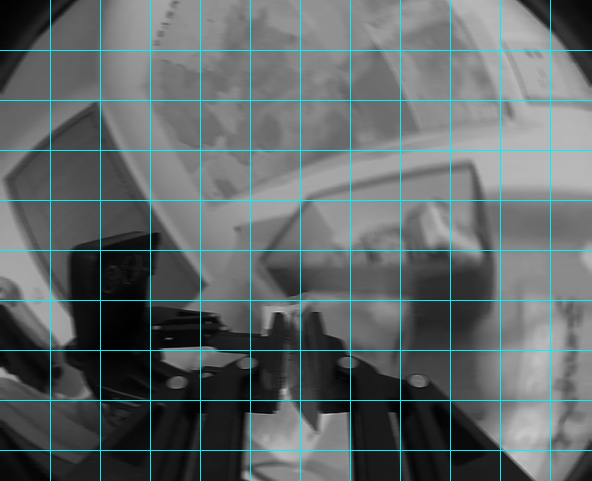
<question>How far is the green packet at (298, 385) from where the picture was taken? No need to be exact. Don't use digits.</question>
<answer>Five inches.</answer>
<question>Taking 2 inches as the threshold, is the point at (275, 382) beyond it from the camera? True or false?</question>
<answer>True.</answer>
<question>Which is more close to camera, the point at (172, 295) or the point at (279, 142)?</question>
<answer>The point at (279, 142).</answer>
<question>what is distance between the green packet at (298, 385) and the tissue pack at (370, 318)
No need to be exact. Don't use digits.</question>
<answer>Four inches.</answer>
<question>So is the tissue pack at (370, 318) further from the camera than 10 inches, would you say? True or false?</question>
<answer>False.</answer>
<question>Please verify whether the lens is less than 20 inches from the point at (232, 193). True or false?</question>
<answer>False.</answer>
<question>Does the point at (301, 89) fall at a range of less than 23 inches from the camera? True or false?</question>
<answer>True.</answer>
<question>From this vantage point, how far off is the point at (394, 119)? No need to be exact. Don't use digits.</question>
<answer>Ten inches.</answer>
